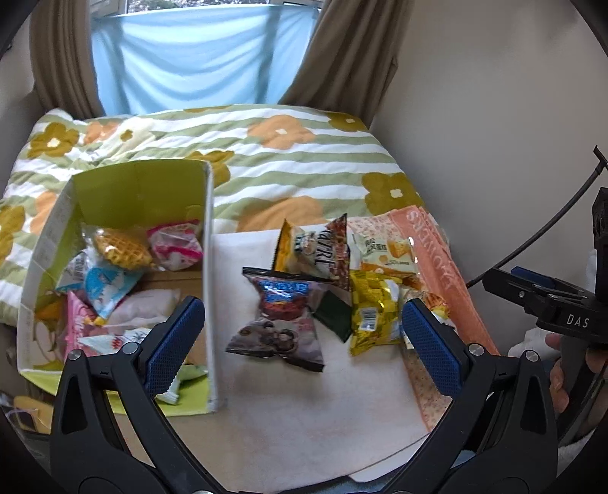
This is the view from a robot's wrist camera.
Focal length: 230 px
How much distance separates the camera from the dark chocolate-snack bag near x=283, y=323?
A: 23.7 centimeters B: 40.8 centimeters
A
Nearer to camera: the orange-and-white cake pack near x=386, y=253, or the surface at x=366, y=286?
A: the surface at x=366, y=286 B: the orange-and-white cake pack near x=386, y=253
A
Is the floral striped quilt near x=266, y=160 at a shallower depth than the waffle near x=122, y=249?
A: Yes B: No
B
how far away is the white cloth near x=285, y=403 from the camera in this shot
A: 11.5 centimeters B: 23.3 centimeters C: 5.6 centimeters
B
From this vantage point, how far off is the green cardboard box near x=207, y=243?
A: 5.0 centimeters B: 21.7 centimeters C: 45.1 centimeters D: 10.4 centimeters
B
